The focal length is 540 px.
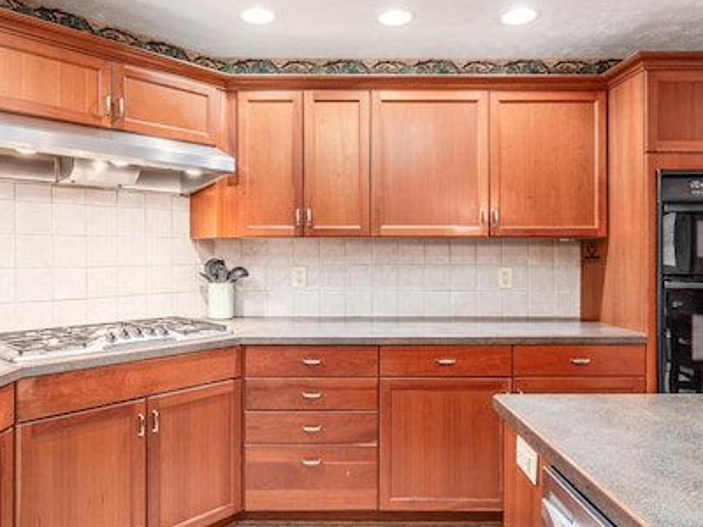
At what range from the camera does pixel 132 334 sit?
2.20 meters

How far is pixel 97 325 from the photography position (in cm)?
255

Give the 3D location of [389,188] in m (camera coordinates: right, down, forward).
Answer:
(0.19, -0.38, 2.77)

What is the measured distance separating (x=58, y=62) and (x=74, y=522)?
1724mm

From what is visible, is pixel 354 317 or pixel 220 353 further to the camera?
pixel 354 317

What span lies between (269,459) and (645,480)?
73.6 inches

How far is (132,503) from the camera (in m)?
2.05

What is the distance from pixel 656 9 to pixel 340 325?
2013 millimetres

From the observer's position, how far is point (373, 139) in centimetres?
276

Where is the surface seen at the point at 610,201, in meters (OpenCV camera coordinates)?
(1.30, -0.31, 2.77)

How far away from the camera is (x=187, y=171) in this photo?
255 cm

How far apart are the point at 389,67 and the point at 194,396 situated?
78.1 inches

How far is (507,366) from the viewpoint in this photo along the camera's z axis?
248 centimetres

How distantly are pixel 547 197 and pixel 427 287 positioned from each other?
796 mm

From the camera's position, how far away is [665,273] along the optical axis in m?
2.45

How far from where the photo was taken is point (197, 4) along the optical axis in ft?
7.56

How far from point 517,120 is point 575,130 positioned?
299mm

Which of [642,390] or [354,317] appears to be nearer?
[642,390]

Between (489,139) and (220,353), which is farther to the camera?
(489,139)

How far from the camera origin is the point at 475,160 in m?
2.78

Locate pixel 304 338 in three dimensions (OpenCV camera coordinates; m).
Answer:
(-0.21, 0.33, 2.44)
